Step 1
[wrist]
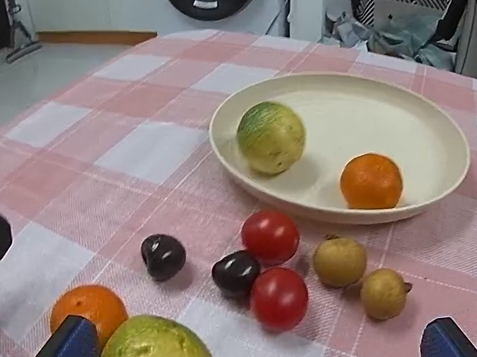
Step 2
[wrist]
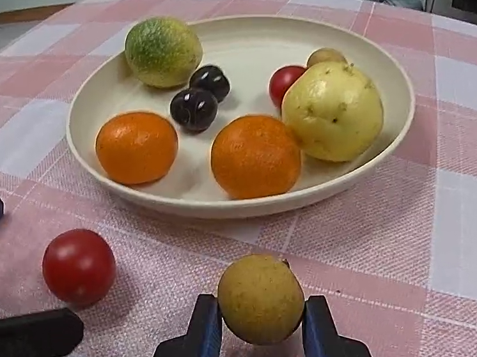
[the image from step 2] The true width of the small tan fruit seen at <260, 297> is 1.0 in.
